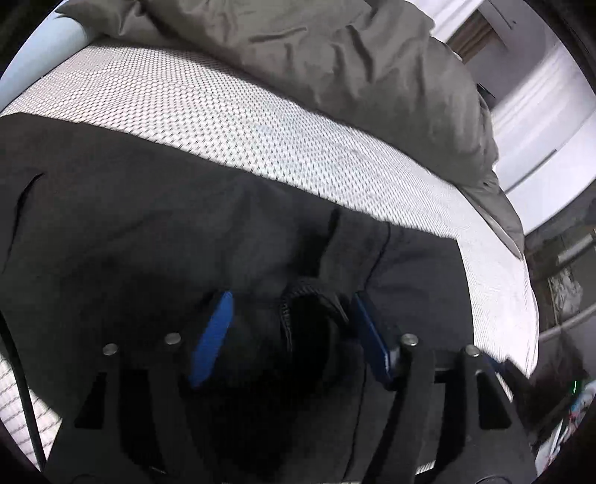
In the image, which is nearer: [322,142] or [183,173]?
[183,173]

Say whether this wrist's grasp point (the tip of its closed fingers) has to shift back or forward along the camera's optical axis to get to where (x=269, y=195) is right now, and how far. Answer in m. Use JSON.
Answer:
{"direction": "forward", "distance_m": 0.078}

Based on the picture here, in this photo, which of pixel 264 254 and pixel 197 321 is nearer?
pixel 197 321

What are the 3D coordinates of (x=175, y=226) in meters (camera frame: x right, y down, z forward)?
(-0.086, -0.009, 0.152)

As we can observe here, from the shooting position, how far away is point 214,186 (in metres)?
0.186

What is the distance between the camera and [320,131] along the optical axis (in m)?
0.343

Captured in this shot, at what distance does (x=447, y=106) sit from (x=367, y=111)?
0.168m

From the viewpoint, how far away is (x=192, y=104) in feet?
0.812

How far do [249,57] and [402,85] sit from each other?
0.861 ft

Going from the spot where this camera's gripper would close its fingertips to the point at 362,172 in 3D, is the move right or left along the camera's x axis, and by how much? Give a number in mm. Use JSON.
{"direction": "right", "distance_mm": 107}

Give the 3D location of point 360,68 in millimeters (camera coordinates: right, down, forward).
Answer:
(114, -288, 300)

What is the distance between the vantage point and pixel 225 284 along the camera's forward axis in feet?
0.492

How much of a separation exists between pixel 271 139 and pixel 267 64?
154mm

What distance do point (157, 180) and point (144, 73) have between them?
26.2 cm

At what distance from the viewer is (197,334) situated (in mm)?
76

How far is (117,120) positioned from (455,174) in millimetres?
631

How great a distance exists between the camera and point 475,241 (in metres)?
0.453

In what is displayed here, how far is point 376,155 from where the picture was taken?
1.280 feet

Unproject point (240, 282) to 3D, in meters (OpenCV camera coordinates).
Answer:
(-0.037, 0.030, 0.155)

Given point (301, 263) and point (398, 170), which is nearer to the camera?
point (301, 263)

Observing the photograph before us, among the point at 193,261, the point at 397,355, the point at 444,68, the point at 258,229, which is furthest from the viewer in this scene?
the point at 444,68

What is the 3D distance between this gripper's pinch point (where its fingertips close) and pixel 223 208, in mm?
95

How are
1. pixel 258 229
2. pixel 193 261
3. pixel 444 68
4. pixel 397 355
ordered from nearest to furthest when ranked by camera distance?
pixel 397 355
pixel 193 261
pixel 258 229
pixel 444 68

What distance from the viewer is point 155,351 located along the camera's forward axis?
62 mm

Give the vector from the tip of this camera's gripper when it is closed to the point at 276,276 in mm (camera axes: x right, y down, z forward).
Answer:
(-12, -7, 38)

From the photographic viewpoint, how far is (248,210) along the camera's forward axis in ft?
0.625

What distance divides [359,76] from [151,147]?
33.6 cm
